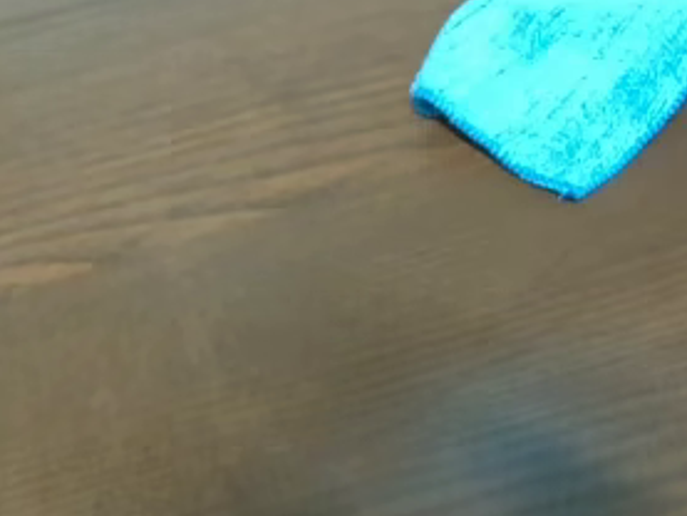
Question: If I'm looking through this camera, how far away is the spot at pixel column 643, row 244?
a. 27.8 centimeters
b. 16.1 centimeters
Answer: a. 27.8 centimeters

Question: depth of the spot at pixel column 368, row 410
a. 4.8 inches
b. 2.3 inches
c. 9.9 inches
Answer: c. 9.9 inches

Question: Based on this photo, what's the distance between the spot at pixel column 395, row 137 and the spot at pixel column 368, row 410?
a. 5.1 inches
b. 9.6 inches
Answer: a. 5.1 inches

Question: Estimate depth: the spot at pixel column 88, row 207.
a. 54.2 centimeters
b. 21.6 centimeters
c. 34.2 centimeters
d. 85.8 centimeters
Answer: c. 34.2 centimeters

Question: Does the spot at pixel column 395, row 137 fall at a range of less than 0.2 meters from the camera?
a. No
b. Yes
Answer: a. No

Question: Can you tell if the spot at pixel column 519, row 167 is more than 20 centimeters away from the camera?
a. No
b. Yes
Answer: b. Yes

